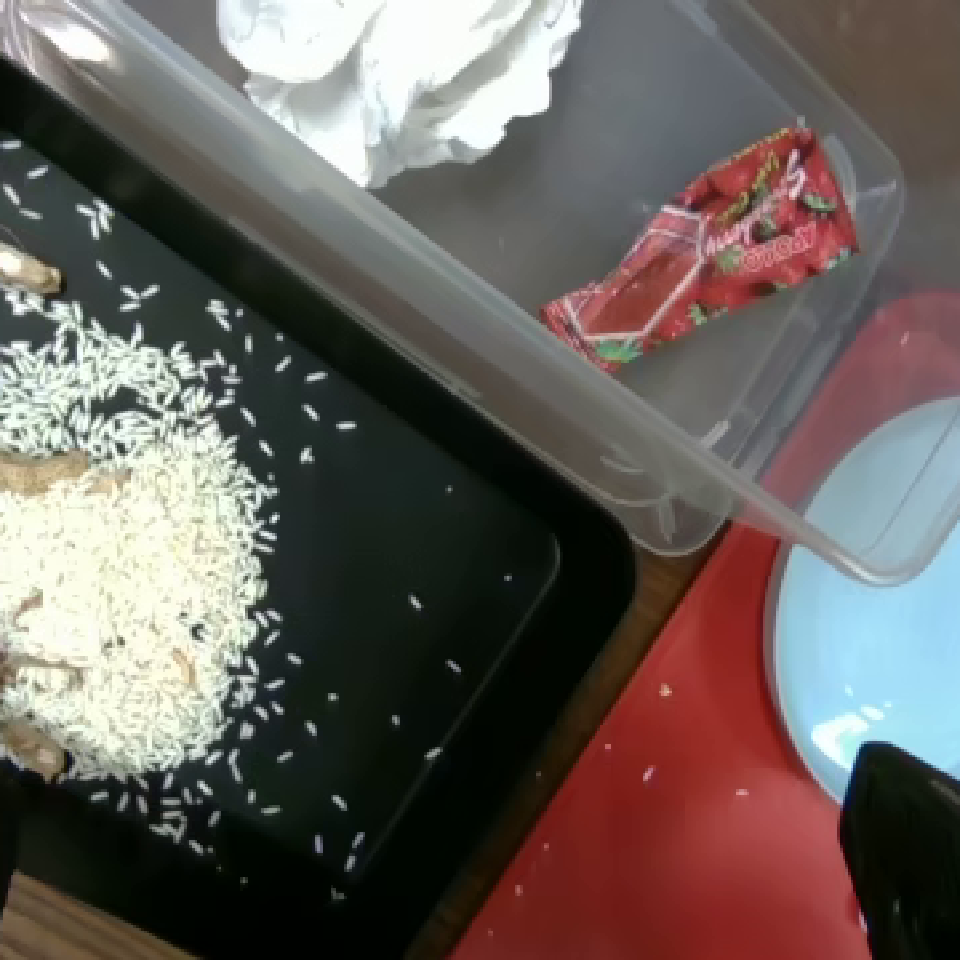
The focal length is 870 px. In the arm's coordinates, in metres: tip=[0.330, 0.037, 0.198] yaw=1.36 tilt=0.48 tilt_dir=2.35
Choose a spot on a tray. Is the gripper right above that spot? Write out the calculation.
Tray: at (433, 521)
Where the gripper would land: (259, 545)
Error right in the image: about 0.062 m
Error up in the image: about 0.007 m
Image right, in the arm's axes = (cos(yaw), sin(yaw)) = (cos(1.36), sin(1.36)) = (0.209, 0.978)
Image up, in the arm's axes = (-sin(yaw), cos(yaw)) = (-0.978, 0.209)
Move = error right * image right + error up * image up = 0.062 * (0.209, 0.978) + 0.007 * (-0.978, 0.209) = (0.006, 0.062) m
New position = tip + move = (0.330, 0.037) + (0.006, 0.062) = (0.336, 0.099) m
Length of the move = sqrt(0.006^2 + 0.062^2) = 0.062 m
Lined up (within 0.02 m)? 0.062 >= 0.02, so no
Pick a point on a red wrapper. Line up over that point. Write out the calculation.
Red wrapper: at (753, 230)
Where the gripper would land: (259, 545)
Error right in the image: about 0.179 m
Error up in the image: about 0.115 m
Image right, in the arm's axes = (cos(yaw), sin(yaw)) = (cos(1.36), sin(1.36)) = (0.209, 0.978)
Image up, in the arm's axes = (-sin(yaw), cos(yaw)) = (-0.978, 0.209)
Move = error right * image right + error up * image up = 0.179 * (0.209, 0.978) + 0.115 * (-0.978, 0.209) = (-0.075, 0.199) m
New position = tip + move = (0.330, 0.037) + (-0.075, 0.199) = (0.255, 0.236) m
Length of the move = sqrt((-0.075)^2 + 0.199^2) = 0.213 m
Lined up before moving (within 0.02 m)? 0.213 >= 0.02, so no
